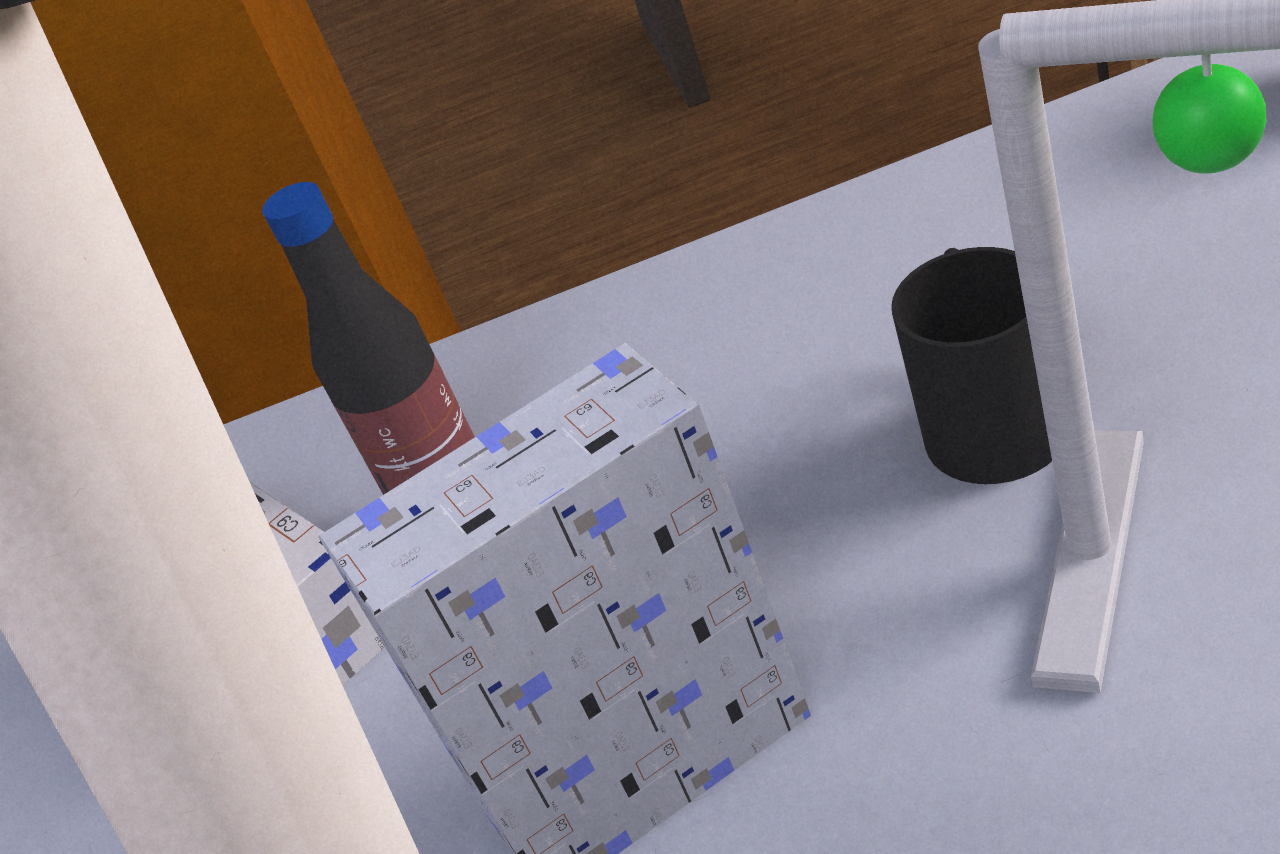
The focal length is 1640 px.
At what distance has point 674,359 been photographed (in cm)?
100.4

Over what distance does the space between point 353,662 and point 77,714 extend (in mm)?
481

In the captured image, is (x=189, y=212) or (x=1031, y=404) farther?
(x=189, y=212)

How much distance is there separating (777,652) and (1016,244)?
21.1 centimetres

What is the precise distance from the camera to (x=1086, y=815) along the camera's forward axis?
69.6cm

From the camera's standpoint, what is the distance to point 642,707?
2.337 ft

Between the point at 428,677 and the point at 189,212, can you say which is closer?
the point at 428,677

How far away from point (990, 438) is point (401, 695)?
13.10 inches

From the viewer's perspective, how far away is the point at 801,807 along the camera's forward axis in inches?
29.14

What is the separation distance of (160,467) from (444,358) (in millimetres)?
694

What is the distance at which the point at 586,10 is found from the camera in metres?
3.33

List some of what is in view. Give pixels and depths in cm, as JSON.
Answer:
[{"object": "ball", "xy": [1209, 119], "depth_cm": 58.9}, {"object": "bottle", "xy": [366, 347], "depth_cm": 83.7}]

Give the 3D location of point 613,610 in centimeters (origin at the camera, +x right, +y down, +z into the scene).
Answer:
(-1.1, 7.5, 67.6)

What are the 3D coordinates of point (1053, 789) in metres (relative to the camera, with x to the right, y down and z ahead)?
(0.178, 0.156, 0.709)

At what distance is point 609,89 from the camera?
306.8cm

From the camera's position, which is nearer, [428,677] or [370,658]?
[428,677]

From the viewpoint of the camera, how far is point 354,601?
86.7 centimetres

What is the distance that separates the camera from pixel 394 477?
88.9cm
